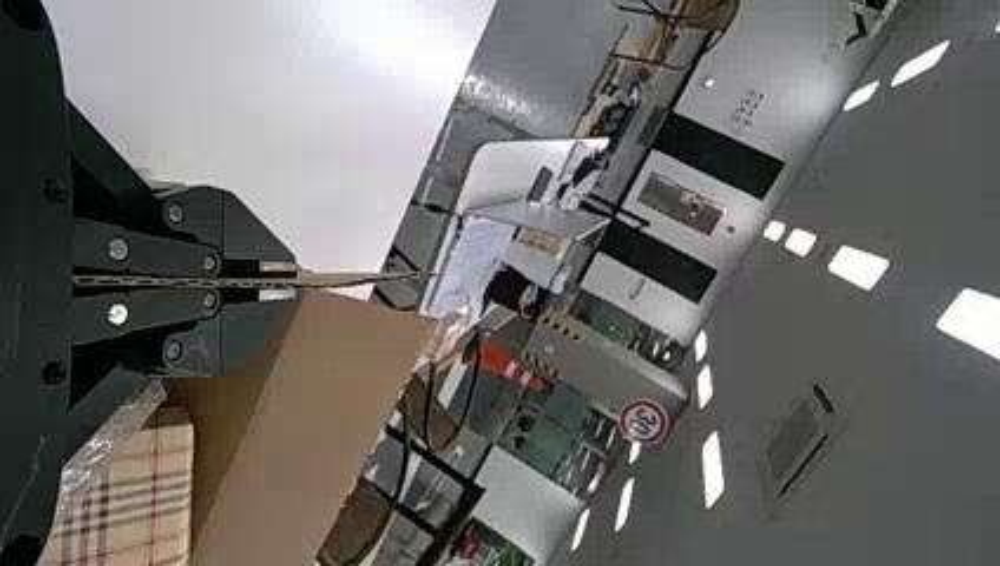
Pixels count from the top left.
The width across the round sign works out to 0.5 metres.
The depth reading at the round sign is 4.8 metres.
